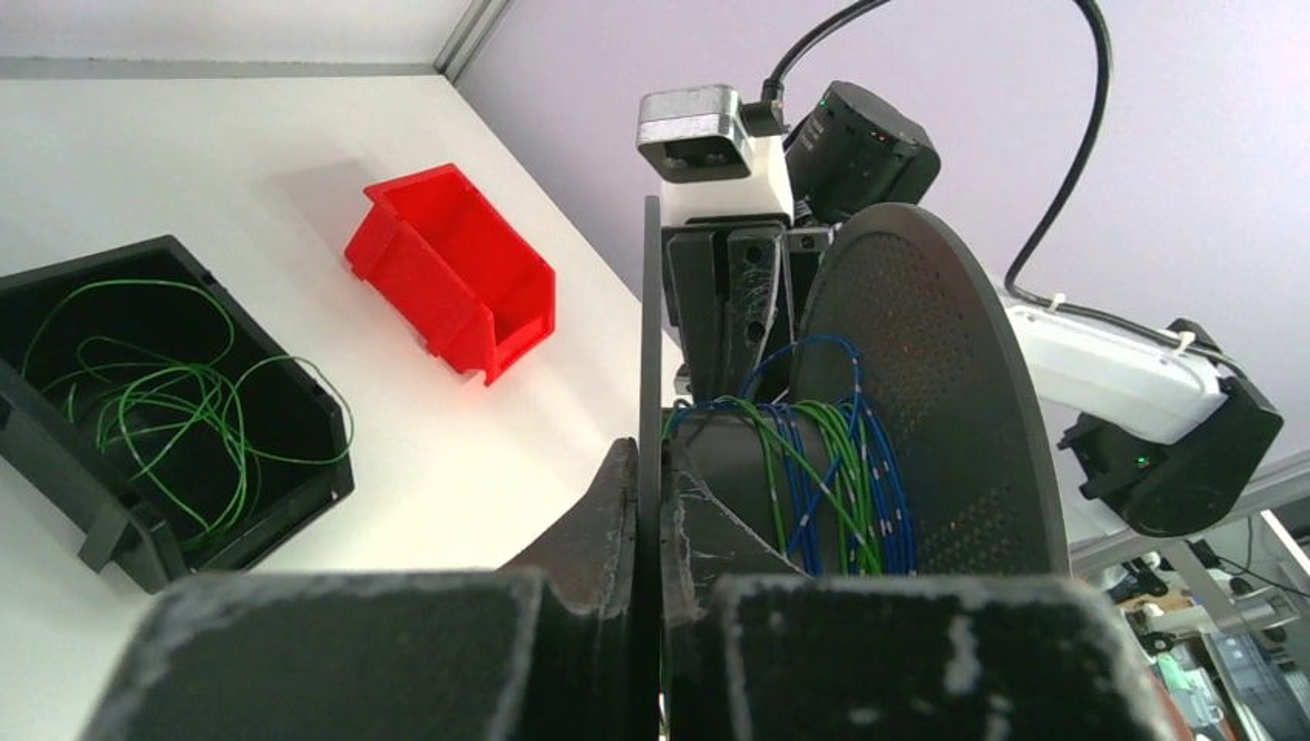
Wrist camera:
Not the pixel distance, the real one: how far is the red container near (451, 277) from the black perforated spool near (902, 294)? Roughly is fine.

About 17 inches

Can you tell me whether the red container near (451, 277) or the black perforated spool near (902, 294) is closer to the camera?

The black perforated spool

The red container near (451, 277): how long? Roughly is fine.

About 8 inches

